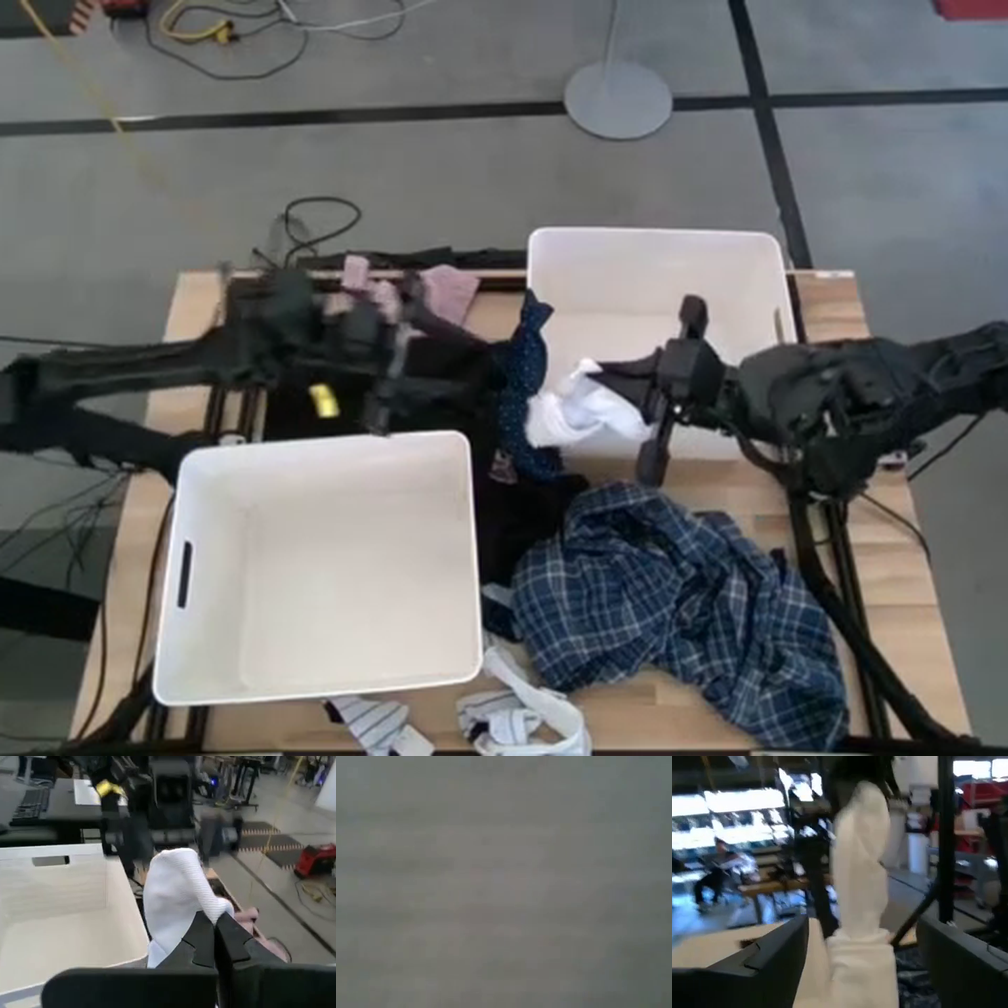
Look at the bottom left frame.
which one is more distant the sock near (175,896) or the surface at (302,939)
the surface at (302,939)
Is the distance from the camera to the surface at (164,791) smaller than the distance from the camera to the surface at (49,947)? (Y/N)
Y
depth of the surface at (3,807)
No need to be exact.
1044 millimetres
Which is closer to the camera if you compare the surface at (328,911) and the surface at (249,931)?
the surface at (249,931)
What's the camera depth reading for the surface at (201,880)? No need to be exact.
104 millimetres
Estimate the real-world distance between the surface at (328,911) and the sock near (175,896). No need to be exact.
2657 millimetres
